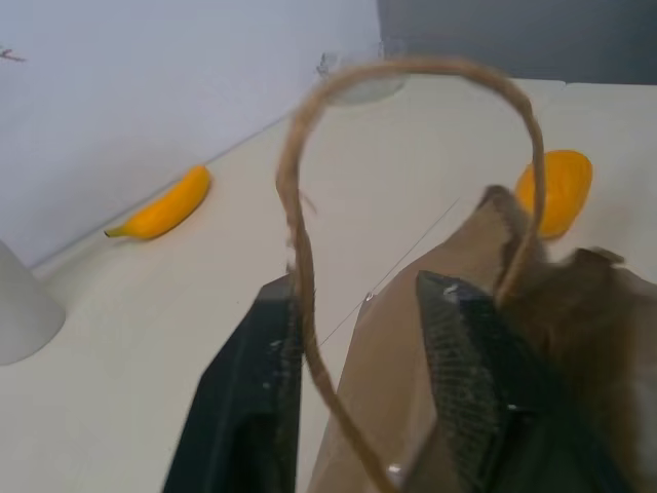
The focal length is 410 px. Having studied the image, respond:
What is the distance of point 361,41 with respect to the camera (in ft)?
2.960

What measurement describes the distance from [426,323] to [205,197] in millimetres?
533

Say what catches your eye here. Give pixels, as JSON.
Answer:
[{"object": "cord", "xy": [307, 309]}]

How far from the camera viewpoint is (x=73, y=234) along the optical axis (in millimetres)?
590

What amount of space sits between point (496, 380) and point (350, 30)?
3.064ft

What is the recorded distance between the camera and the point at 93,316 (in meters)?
0.427

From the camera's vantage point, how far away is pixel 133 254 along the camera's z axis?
50.4 cm

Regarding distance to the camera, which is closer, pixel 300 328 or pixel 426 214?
pixel 300 328

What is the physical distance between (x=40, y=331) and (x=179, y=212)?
20.3 centimetres

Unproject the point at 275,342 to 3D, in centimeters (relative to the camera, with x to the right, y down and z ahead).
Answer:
(-1.0, 1.6, 7.1)

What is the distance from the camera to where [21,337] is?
40.5 centimetres

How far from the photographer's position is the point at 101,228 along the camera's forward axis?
599 millimetres

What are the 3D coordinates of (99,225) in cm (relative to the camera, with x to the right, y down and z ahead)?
(-35.1, -3.3, 61.1)

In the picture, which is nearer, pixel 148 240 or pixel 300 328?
pixel 300 328

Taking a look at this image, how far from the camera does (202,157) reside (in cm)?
70.0

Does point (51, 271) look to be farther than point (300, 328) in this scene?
Yes

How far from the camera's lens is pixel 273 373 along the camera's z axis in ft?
0.213

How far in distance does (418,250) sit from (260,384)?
1.103 ft
